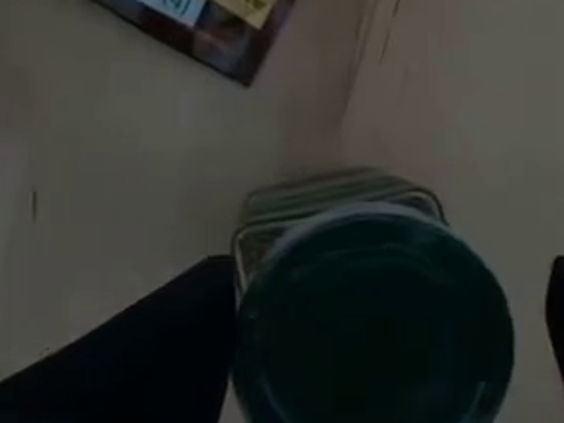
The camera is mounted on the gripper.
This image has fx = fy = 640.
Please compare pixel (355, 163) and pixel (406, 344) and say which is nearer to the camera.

pixel (406, 344)

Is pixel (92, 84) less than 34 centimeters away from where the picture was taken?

yes

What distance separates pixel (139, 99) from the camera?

roughly 20.2 centimeters

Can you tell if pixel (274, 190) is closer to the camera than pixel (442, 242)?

no

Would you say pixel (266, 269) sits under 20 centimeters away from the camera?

yes

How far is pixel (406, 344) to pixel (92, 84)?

roughly 13.9 centimeters

